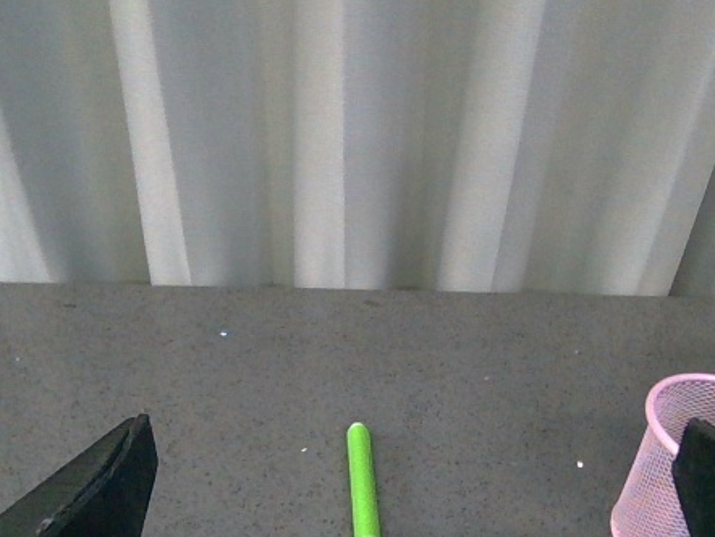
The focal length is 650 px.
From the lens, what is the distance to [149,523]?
0.388 m

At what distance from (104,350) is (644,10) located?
0.540 meters

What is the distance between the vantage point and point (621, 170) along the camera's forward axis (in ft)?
2.048

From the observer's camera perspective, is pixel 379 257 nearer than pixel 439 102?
No

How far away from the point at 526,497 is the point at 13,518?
1.317 ft

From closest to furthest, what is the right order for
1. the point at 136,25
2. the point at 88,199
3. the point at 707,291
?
the point at 136,25 < the point at 88,199 < the point at 707,291

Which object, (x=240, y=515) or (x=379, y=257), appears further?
(x=379, y=257)

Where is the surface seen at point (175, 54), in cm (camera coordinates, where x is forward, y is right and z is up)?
(52.8, -14.7, 17.2)

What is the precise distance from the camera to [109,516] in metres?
0.082

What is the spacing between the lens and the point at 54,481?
79mm

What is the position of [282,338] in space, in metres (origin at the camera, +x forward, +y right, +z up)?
(0.570, -0.067, -0.063)

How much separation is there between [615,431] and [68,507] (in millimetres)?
481

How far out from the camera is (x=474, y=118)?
1.875 feet

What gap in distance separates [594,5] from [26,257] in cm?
56.3

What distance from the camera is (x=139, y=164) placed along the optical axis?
57.7cm

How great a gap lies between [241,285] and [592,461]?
390 mm

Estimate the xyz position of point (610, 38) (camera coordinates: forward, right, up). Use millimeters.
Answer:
(575, 220, 200)

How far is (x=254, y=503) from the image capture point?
0.405m

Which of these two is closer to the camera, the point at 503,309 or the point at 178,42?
the point at 178,42

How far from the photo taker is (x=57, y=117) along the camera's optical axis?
592mm

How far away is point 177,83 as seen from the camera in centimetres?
53.8

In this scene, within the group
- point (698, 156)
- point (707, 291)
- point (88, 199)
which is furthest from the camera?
point (707, 291)

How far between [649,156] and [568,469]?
1.022ft
